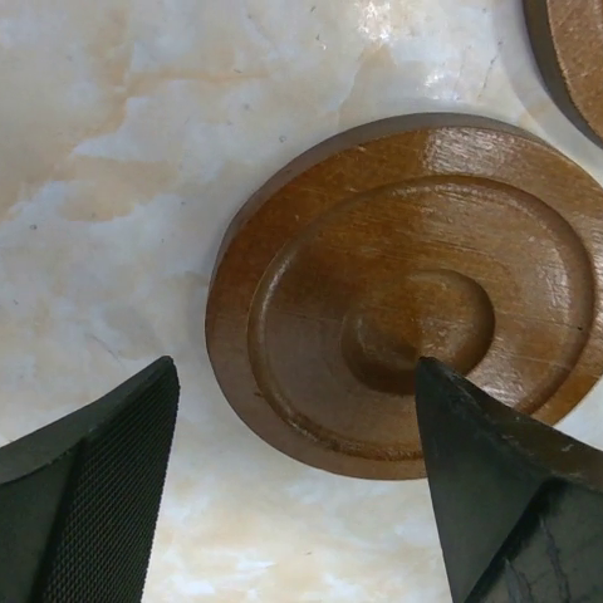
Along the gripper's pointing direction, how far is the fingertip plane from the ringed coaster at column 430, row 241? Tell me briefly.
0.011 m.
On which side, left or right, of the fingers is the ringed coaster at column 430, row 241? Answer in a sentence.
Pretty sure it's right.
